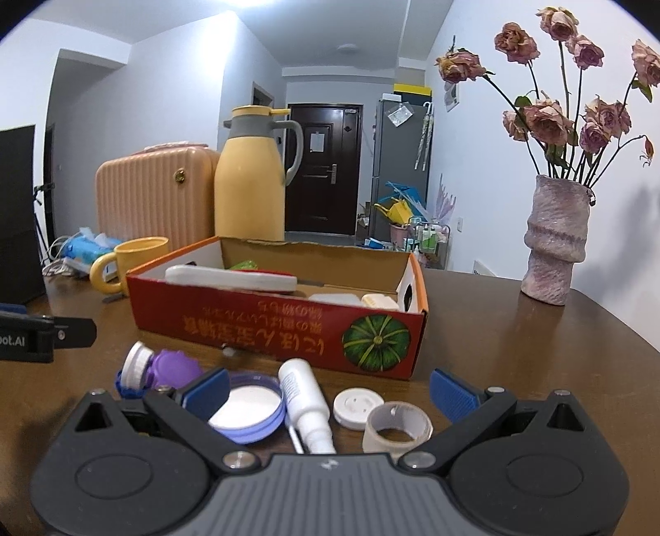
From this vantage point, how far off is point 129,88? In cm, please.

The depth is 221.7 cm.

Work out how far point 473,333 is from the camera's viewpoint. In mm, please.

Approximately 370 mm.

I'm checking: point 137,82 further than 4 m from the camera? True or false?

false

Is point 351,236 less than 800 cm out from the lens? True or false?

true

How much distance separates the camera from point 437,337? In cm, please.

Its depth is about 35.8 cm.

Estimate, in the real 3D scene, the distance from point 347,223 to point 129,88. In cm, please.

It's about 363.8 cm.

